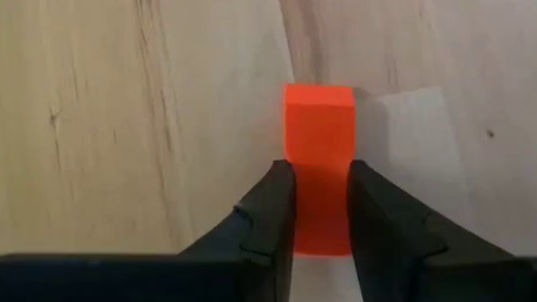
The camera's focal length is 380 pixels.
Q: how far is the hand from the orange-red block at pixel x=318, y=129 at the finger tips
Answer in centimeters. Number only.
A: 2.4
